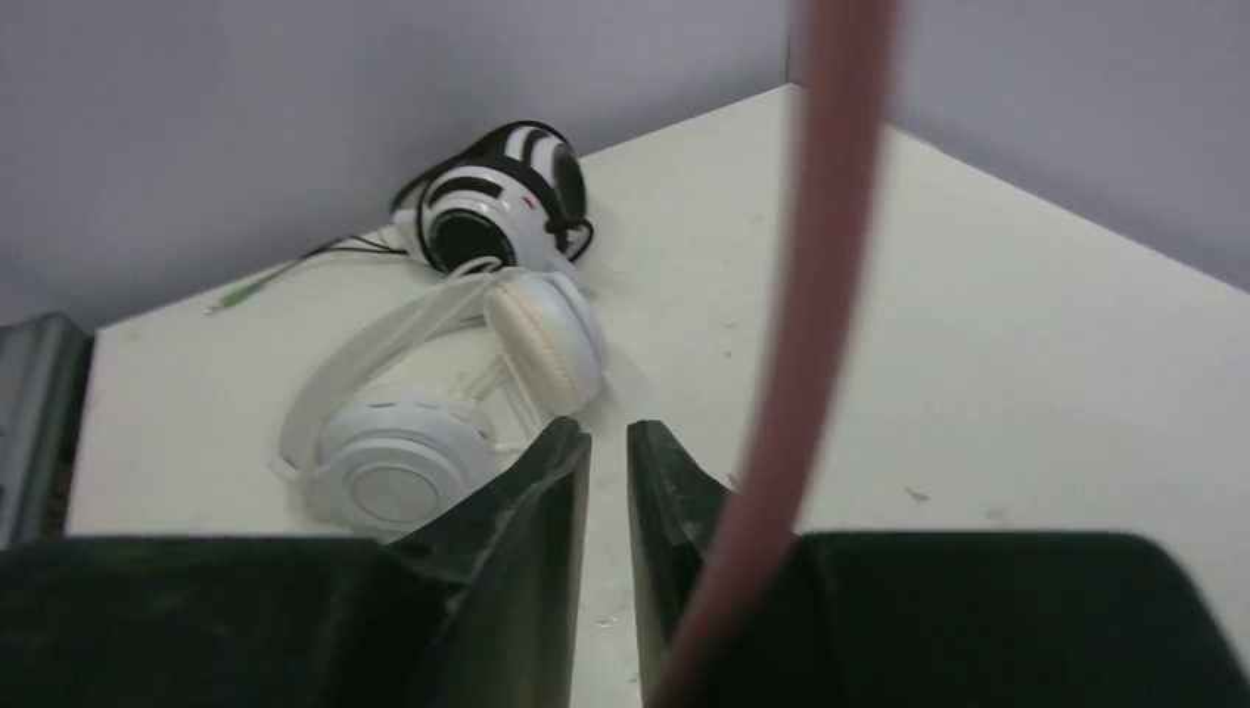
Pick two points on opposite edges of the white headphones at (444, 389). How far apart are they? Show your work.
Actual size ≈ 17.7 cm
Endpoints: (305, 497), (575, 289)
Apparent size = √((575 − 305)² + (497 − 289)²) = 341 px
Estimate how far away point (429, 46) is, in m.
0.543
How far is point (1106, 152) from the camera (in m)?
0.456
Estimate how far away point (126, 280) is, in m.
0.540
